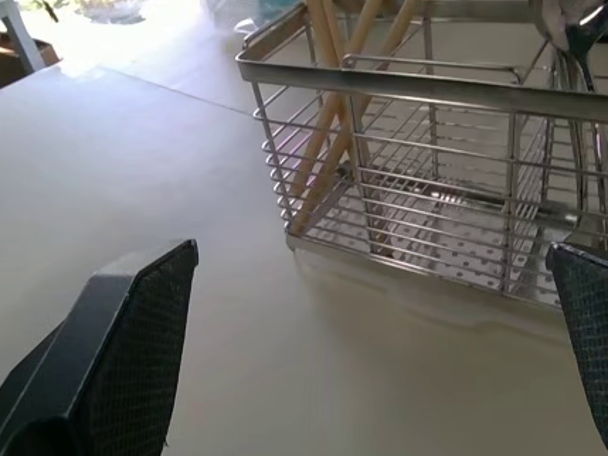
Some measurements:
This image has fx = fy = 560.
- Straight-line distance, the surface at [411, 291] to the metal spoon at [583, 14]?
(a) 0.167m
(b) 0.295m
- a
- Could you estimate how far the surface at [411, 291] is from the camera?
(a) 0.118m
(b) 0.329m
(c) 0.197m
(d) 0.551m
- b
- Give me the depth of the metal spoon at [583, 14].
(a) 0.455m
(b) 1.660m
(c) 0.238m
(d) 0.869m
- c
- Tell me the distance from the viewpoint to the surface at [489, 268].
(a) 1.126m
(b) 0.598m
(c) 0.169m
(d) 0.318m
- d
